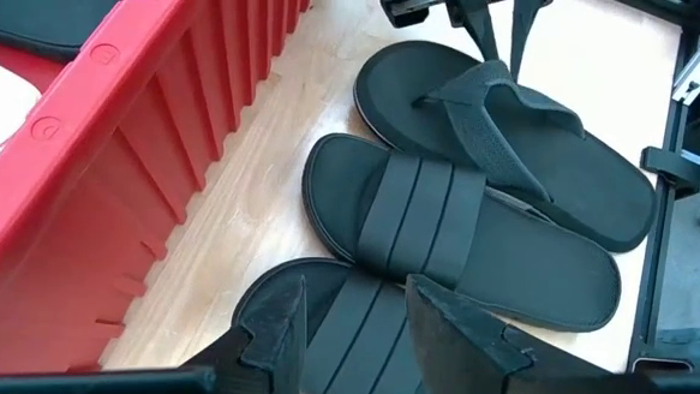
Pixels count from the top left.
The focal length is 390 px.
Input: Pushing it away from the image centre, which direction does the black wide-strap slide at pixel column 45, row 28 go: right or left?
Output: Left
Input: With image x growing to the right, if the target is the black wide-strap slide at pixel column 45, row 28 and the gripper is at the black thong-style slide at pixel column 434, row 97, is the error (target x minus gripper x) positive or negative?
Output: Negative
